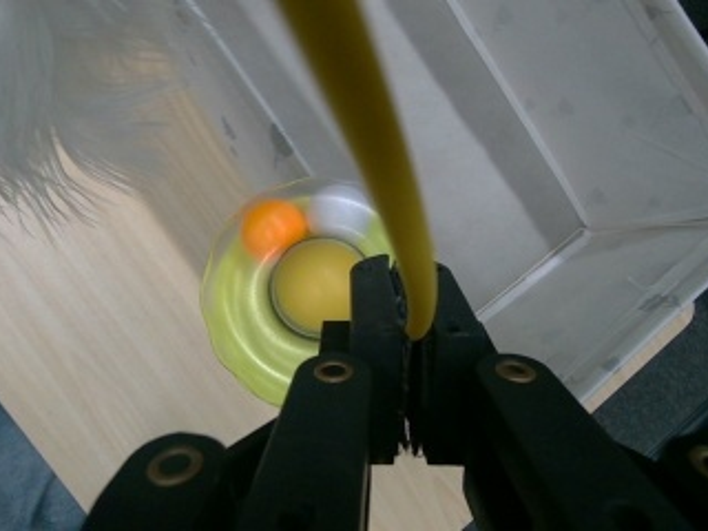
Tell me the distance from the viewpoint to the orange ball at pixel [273, 226].
a. 0.32 m
b. 0.16 m
c. 0.63 m
d. 0.08 m
b
Compare the depth of point [419, 494] and point [359, 470]. Which is farther?
a. point [419, 494]
b. point [359, 470]
a
In this photo, does point [180, 217] lie less than 0.2 m from the point the shot was taken from?
a. Yes
b. No
b
